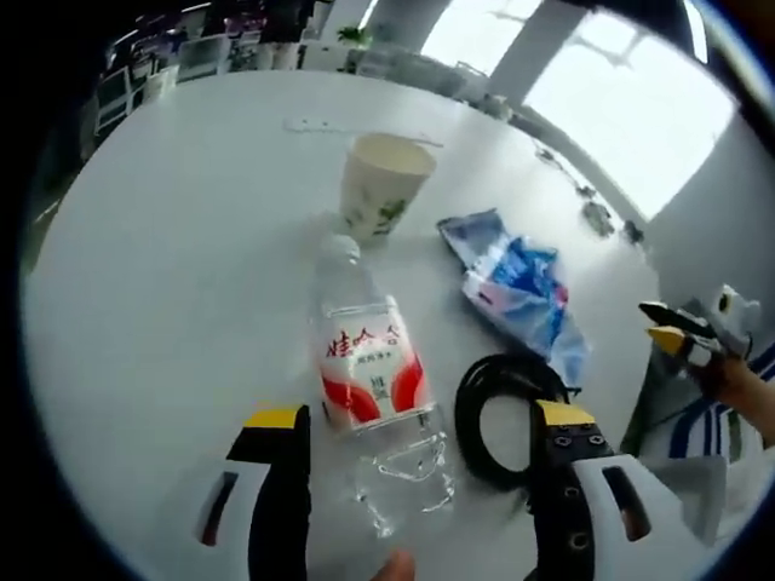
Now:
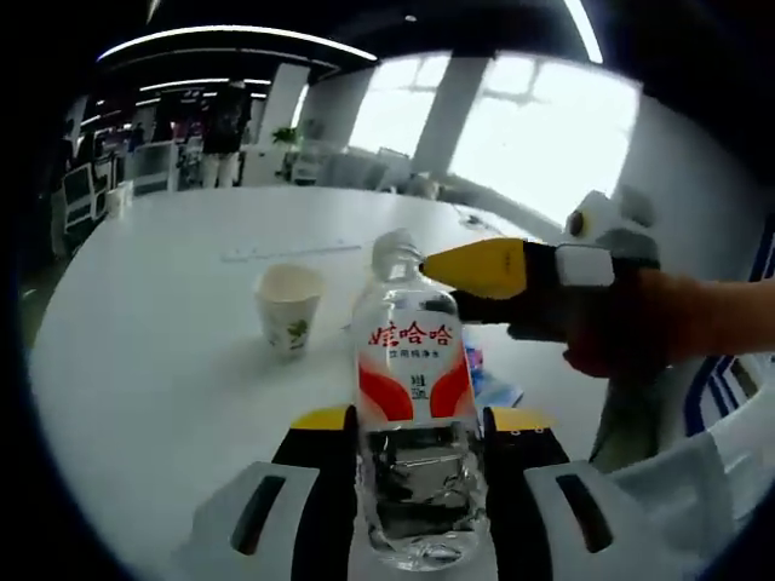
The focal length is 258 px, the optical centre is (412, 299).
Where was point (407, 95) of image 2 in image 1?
[492, 19]
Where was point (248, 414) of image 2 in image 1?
[304, 313]
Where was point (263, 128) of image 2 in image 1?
[327, 26]
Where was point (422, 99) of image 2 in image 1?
[507, 27]
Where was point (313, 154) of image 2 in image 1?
[381, 55]
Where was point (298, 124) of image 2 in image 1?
[367, 26]
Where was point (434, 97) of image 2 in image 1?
[521, 28]
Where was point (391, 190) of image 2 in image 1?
[464, 102]
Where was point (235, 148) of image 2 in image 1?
[295, 39]
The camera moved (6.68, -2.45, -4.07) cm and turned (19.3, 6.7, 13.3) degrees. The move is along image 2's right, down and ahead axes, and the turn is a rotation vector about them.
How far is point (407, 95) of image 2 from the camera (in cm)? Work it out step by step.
Same point in image 1: (492, 19)
Lens distortion: too large to triangulate
Estimated depth ~ 285.2 cm
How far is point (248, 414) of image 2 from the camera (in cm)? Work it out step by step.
Same point in image 1: (304, 313)
Lens distortion: too large to triangulate
Estimated depth ~ 17.9 cm
